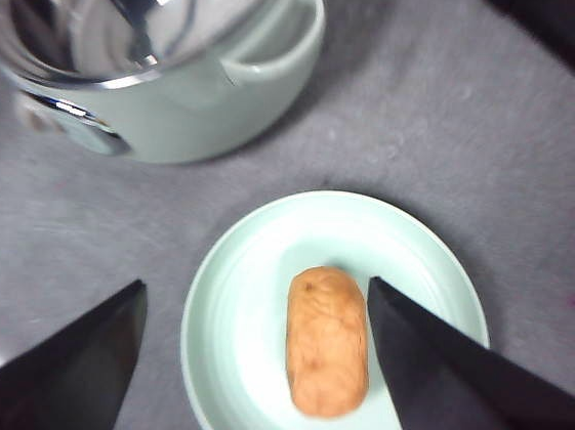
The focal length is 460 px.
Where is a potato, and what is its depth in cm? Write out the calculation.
Pixel: (325, 338)
Endpoints: (287, 342), (366, 340)
Size in pixels = √((366 − 287)² + (342 − 340)²) = 79 px
Physical size ≈ 4.8 cm
Depth = focal length × physical size / size in pixels = 460 × 4.8 / 79 = 27.9 cm
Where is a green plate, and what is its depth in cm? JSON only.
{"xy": [353, 232], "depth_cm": 33.9}
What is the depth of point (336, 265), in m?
0.336
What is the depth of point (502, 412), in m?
0.068
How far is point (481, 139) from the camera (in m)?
0.351
